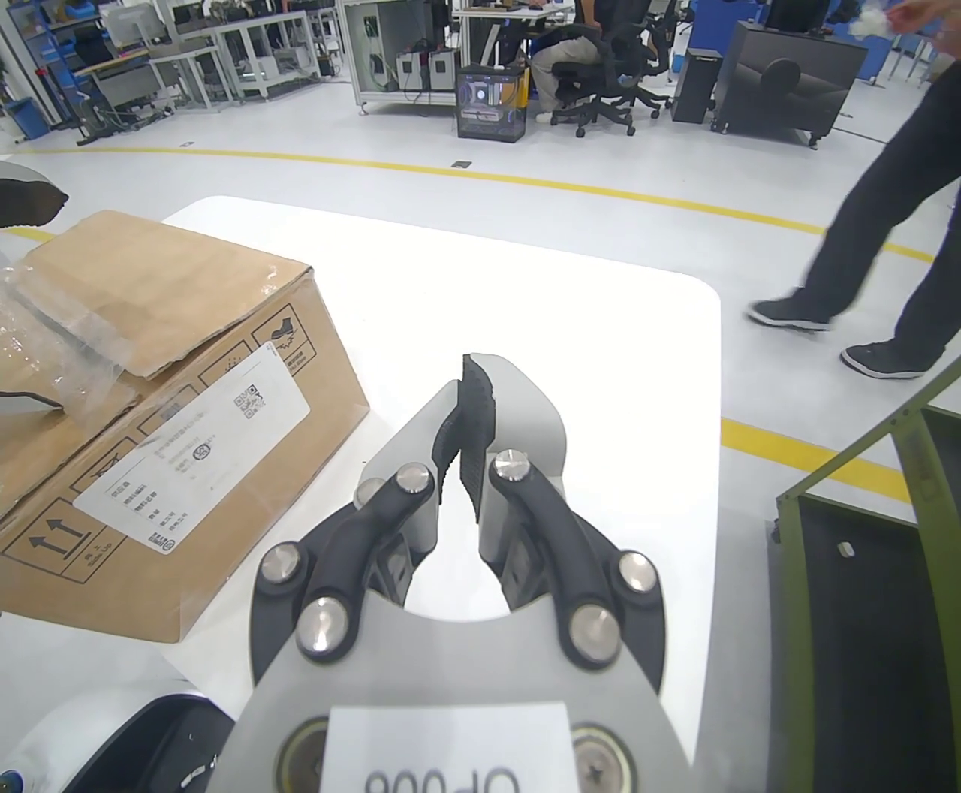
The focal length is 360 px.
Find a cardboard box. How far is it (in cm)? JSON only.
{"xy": [191, 436], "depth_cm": 20.9}
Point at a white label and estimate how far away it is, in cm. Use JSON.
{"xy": [155, 496], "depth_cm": 20.1}
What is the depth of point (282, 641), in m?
0.059
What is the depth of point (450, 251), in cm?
54.6
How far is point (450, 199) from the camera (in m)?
2.023
